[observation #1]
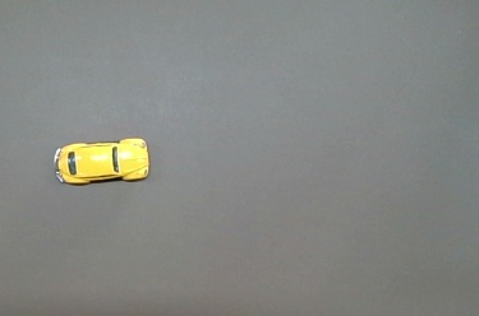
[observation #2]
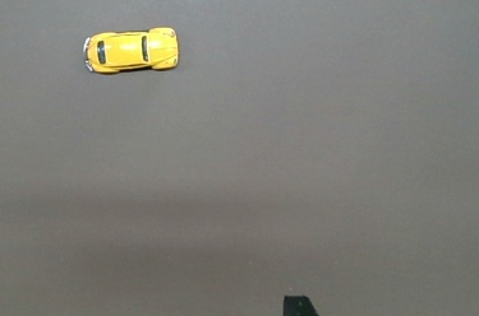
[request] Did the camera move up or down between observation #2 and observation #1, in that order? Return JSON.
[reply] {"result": "up"}
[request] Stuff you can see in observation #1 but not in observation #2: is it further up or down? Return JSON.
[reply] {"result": "up"}
